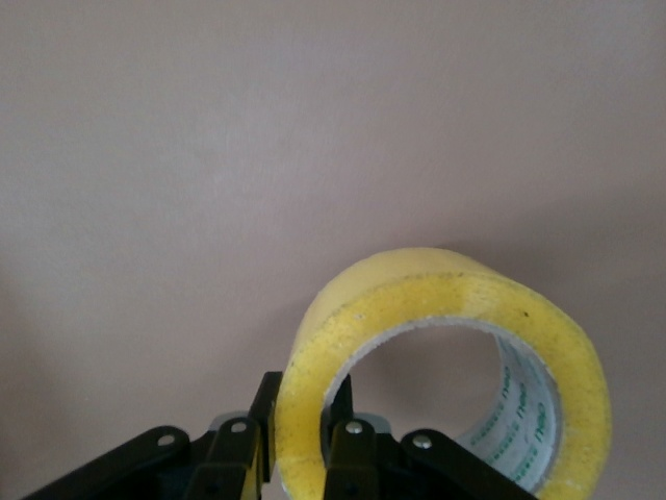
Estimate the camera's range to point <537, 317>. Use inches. 4.8
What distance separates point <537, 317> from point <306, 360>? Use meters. 0.072
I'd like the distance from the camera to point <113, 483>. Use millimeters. 94
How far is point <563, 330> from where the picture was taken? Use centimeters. 12.4
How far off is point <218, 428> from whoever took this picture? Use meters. 0.120
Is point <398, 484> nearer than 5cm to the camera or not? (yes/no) no
